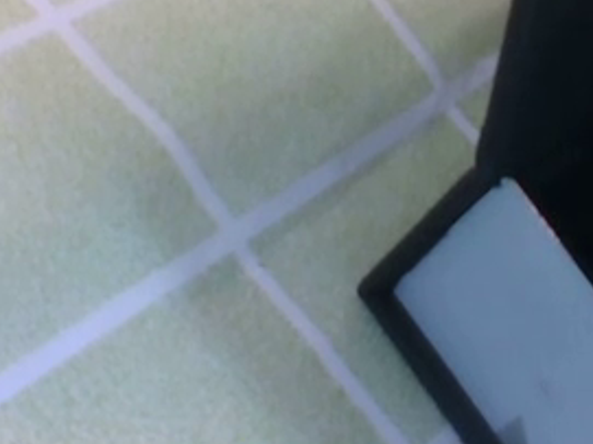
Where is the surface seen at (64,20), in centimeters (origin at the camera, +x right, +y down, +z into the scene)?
(-3.2, -2.8, 18.8)

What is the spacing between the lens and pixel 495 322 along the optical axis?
0.173 m

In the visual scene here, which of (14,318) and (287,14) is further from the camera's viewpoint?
(287,14)

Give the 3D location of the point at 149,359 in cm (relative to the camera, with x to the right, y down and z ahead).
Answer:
(-1.8, 1.7, 17.0)

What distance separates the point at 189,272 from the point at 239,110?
2.8 centimetres

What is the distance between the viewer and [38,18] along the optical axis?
0.613ft

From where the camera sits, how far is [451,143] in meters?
0.207

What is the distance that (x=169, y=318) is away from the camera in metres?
0.173

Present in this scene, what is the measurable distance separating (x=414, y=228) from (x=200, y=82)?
0.127ft

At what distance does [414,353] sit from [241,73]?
0.159ft

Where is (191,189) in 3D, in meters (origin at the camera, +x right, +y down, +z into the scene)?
(-0.014, -0.005, 0.182)

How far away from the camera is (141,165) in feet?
0.593

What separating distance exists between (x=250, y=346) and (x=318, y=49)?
0.052m

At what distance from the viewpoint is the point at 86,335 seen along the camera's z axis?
167 millimetres

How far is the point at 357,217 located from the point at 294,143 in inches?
0.56

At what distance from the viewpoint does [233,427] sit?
0.170m

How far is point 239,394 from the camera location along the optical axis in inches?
6.79

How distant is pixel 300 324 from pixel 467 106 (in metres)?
0.053

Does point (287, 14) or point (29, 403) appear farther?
point (287, 14)

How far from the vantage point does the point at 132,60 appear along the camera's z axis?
18.9cm
